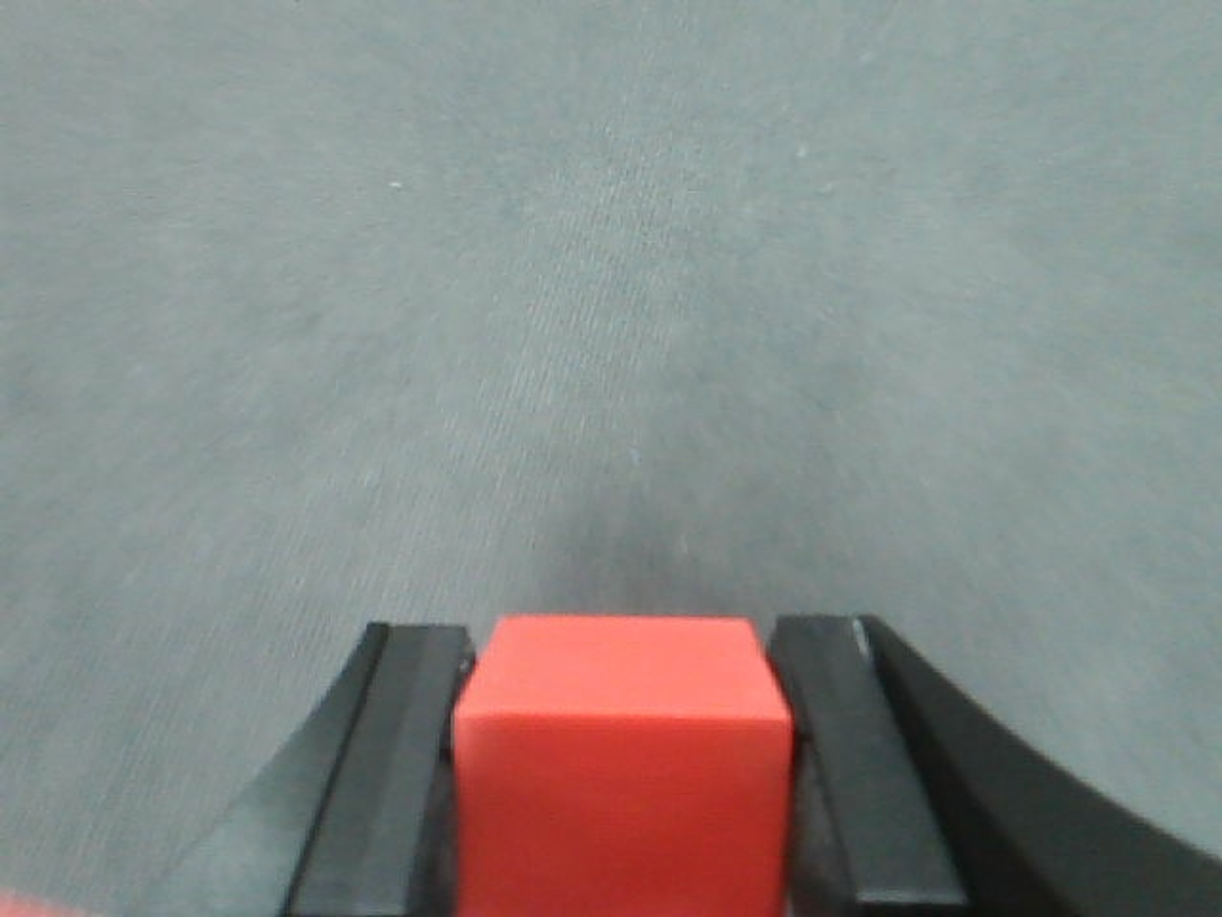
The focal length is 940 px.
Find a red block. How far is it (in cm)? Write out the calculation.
Position in the image: (621, 744)
Edges: (457, 766), (789, 766)
Size in pixels = 789 - 457 = 332 px
Real size ≈ 3.2 cm
Distance = focal length × real size / size in pixels = 940 × 3.2 / 332 = 9.1 cm
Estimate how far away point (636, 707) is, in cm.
9.3
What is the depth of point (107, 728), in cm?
26.3
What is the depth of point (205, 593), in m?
0.277
